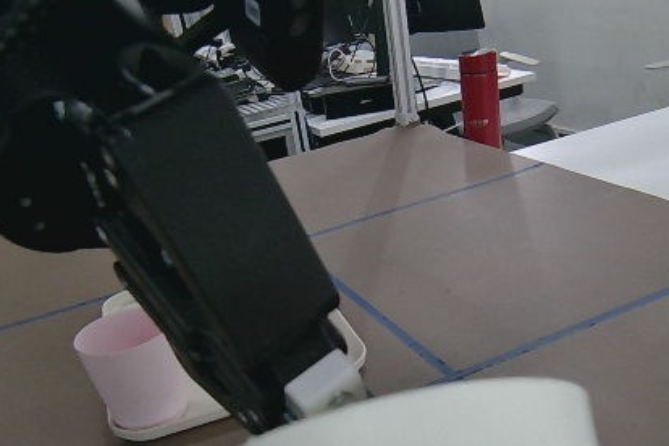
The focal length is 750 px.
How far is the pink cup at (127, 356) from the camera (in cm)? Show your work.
Actual size ≈ 9.9 cm
Edges: (105, 315), (163, 422)
Size in pixels = sqrt((163 - 105)^2 + (422 - 315)^2) = 122 px
Depth = focal length * actual size / size in pixels = 750 * 9.9 / 122 = 60.9 cm
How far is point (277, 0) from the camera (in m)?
0.242
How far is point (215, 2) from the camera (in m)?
0.253
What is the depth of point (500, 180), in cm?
103.9
